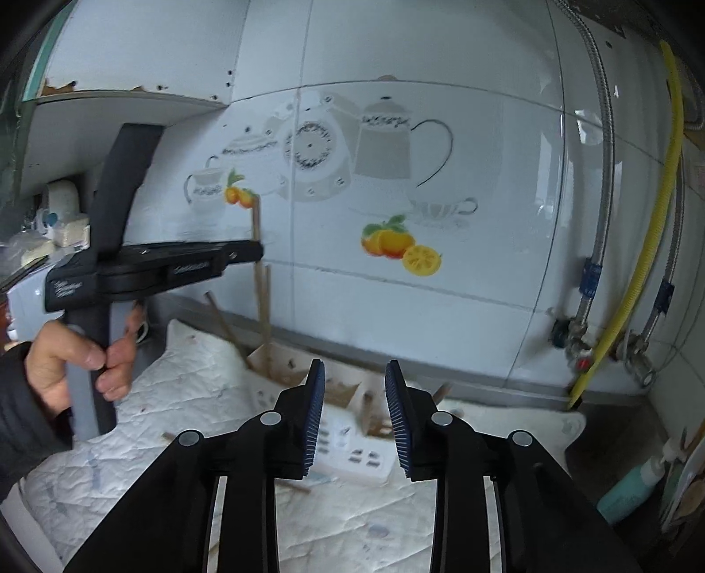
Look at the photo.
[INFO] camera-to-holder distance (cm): 26.7
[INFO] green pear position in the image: green pear not visible
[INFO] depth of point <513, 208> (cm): 25.9
